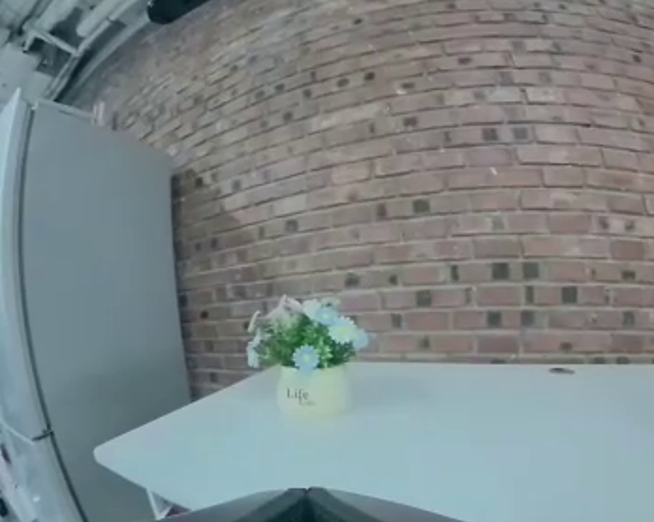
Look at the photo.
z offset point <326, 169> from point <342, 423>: 0.459m
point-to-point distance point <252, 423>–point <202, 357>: 0.648m
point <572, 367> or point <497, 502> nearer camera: point <497, 502>
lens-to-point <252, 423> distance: 0.369m
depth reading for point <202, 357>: 0.916m
